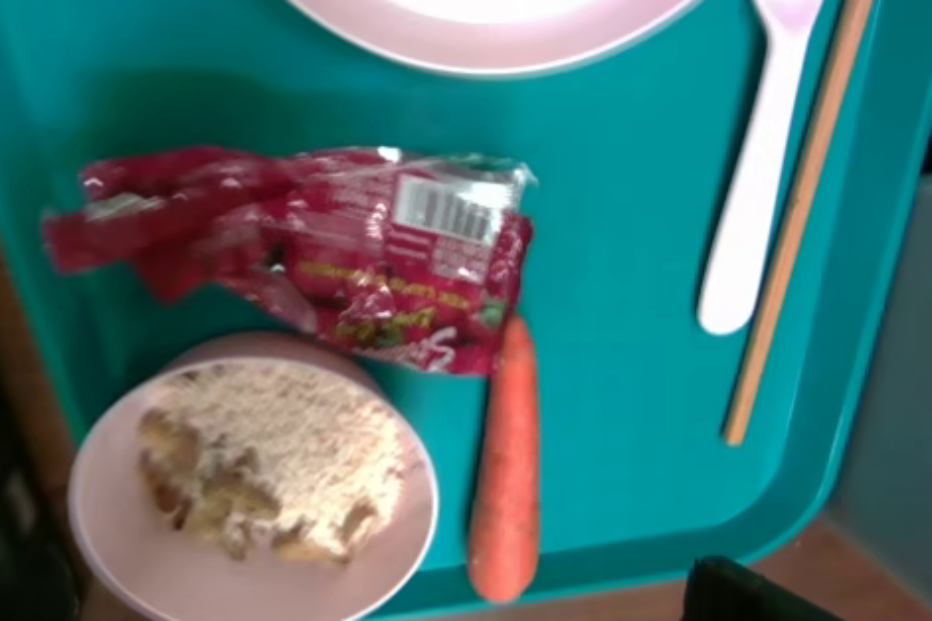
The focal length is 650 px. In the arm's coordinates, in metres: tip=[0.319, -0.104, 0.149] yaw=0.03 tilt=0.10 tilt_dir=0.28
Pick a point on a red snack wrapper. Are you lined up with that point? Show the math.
Red snack wrapper: at (367, 238)
Where the gripper would land: (341, 288)
Gap right in the picture ≈ 0.009 m
Gap up in the picture ≈ 0.017 m
Picture right, in the arm's axes = (cos(yaw), sin(yaw)) = (cos(0.03), sin(0.03)) = (1.000, 0.030)
Picture up, in the arm's axes = (-sin(yaw), cos(yaw)) = (-0.030, 1.000)
Move = gap right * picture right + gap up * picture up = 0.009 * (1.000, 0.030) + 0.017 * (-0.030, 1.000) = (0.008, 0.017) m
New position = tip + move = (0.319, -0.104) + (0.008, 0.017) = (0.327, -0.087) m
Length of the move = sqrt(0.008^2 + 0.017^2) = 0.019 m
Lined up (within 0.02 m)? 0.019 < 0.02, so yes
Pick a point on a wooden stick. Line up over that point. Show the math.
Wooden stick: at (841, 62)
Where the gripper would land: (341, 288)
Gap right in the picture ≈ 0.161 m
Gap up in the picture ≈ 0.071 m
Picture right, in the arm's axes = (cos(yaw), sin(yaw)) = (cos(0.03), sin(0.03)) = (1.000, 0.030)
Picture up, in the arm's axes = (-sin(yaw), cos(yaw)) = (-0.030, 1.000)
Move = gap right * picture right + gap up * picture up = 0.161 * (1.000, 0.030) + 0.071 * (-0.030, 1.000) = (0.159, 0.076) m
New position = tip + move = (0.319, -0.104) + (0.159, 0.076) = (0.478, -0.028) m
Length of the move = sqrt(0.159^2 + 0.076^2) = 0.176 m
Lined up before the move (within 0.02 m)? 0.176 >= 0.02, so no
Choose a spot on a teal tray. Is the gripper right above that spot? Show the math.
Teal tray: at (90, 76)
Where the gripper would land: (341, 288)
Gap right in the picture ≈ -0.075 m
Gap up in the picture ≈ 0.064 m
Picture right, in the arm's axes = (cos(yaw), sin(yaw)) = (cos(0.03), sin(0.03)) = (1.000, 0.030)
Picture up, in the arm's axes = (-sin(yaw), cos(yaw)) = (-0.030, 1.000)
Move = gap right * picture right + gap up * picture up = -0.075 * (1.000, 0.030) + 0.064 * (-0.030, 1.000) = (-0.077, 0.062) m
New position = tip + move = (0.319, -0.104) + (-0.077, 0.062) = (0.242, -0.042) m
Length of the move = sqrt((-0.077)^2 + 0.062^2) = 0.099 m
Lined up (within 0.02 m)? 0.099 >= 0.02, so no
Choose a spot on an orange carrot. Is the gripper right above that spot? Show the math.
Orange carrot: at (507, 497)
Where the gripper would land: (341, 288)
Gap right in the picture ≈ 0.063 m
Gap up in the picture ≈ -0.087 m
Picture right, in the arm's axes = (cos(yaw), sin(yaw)) = (cos(0.03), sin(0.03)) = (1.000, 0.030)
Picture up, in the arm's axes = (-sin(yaw), cos(yaw)) = (-0.030, 1.000)
Move = gap right * picture right + gap up * picture up = 0.063 * (1.000, 0.030) + (-0.087) * (-0.030, 1.000) = (0.066, -0.085) m
New position = tip + move = (0.319, -0.104) + (0.066, -0.085) = (0.385, -0.189) m
Length of the move = sqrt(0.066^2 + (-0.085)^2) = 0.108 m
Lined up (within 0.02 m)? 0.108 >= 0.02, so no
